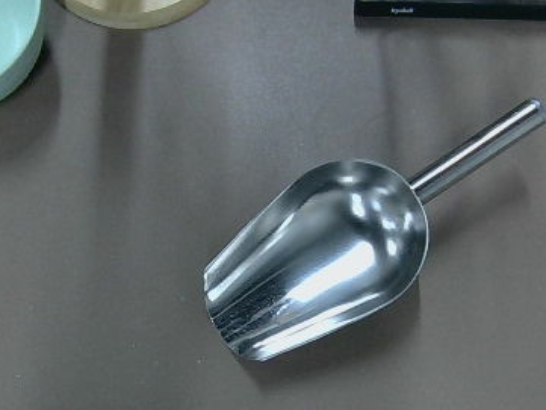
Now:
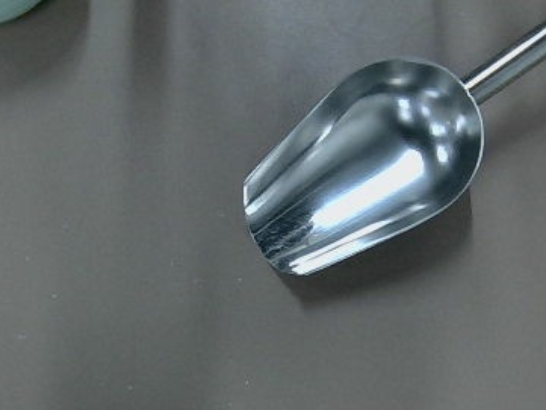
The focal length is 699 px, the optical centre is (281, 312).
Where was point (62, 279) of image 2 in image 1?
[27, 359]
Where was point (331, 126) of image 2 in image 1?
[288, 219]
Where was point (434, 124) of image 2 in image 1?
[384, 219]
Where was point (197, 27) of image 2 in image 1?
[163, 119]
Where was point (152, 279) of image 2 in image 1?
[115, 360]
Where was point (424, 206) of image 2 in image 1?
[375, 295]
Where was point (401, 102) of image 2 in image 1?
[354, 197]
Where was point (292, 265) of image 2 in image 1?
[250, 349]
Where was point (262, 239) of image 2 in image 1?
[221, 323]
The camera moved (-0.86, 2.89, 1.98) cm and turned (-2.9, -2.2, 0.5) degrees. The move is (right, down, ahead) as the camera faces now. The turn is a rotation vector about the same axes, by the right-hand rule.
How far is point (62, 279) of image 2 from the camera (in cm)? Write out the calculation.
Match in image 1: (27, 359)
Lens distortion: small
With the camera's turn undone = (27, 359) rotated by (2.9, 2.2, -0.5) degrees = (58, 325)
Parallax in y = 325 − 279 = 46 px
Pixels from centre = 325 − 312 = 13 px
Depth = (focal length × move down − pixels from centre × move ahead) ÷ parallax = (699 × 2.89 − 13 × 1.98) ÷ 46 = (2020.11 − 25.74) ÷ 46 = 1994.37 ÷ 46 = 43.4 cm
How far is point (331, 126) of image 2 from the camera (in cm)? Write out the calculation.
Match in image 1: (288, 219)
Lens distortion: small
With the camera's turn undone = (288, 219) rotated by (2.9, 2.2, -0.5) degrees = (314, 182)
Parallax in y = 182 − 126 = 56 px
Pixels from centre = 182 − 312 = -130 px
Depth = (focal length × move down − pixels from centre × move ahead) ÷ parallax = (699 × 2.89 − (-130) × 1.98) ÷ 56 = (2020.11 − (-257.4)) ÷ 56 = 2277.51 ÷ 56 = 40.7 cm
